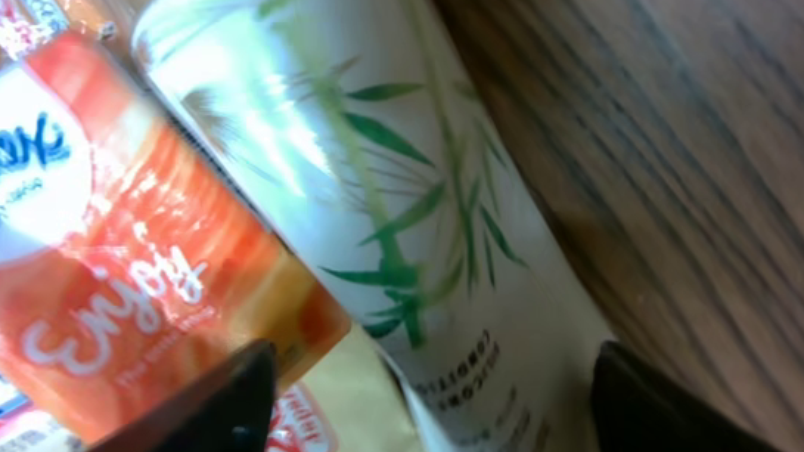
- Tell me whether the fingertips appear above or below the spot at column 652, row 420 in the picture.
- above
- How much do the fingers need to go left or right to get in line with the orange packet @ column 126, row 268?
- 2.3 inches to the left
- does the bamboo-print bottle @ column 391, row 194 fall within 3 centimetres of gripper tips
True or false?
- false
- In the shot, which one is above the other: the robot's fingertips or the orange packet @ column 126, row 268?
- the orange packet @ column 126, row 268
